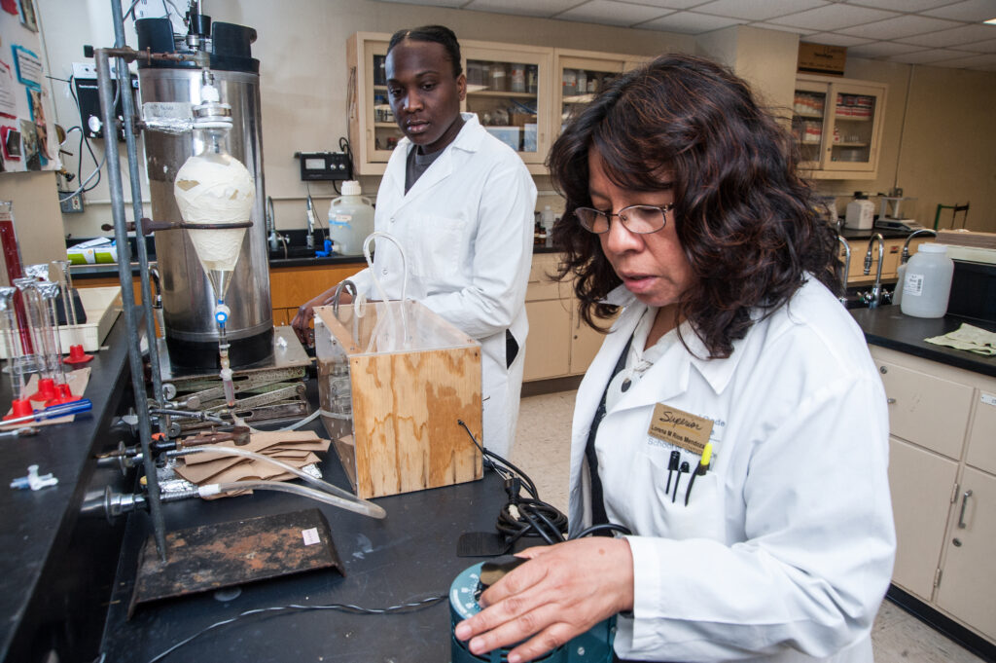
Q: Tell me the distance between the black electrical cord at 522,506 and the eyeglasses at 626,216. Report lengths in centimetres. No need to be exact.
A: 46
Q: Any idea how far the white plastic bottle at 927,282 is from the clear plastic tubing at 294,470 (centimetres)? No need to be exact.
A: 224
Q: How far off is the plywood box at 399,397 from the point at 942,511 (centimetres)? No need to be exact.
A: 175
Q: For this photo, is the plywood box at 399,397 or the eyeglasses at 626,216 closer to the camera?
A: eyeglasses
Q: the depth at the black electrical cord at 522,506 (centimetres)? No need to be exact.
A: 114
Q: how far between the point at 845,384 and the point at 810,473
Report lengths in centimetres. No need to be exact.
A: 11
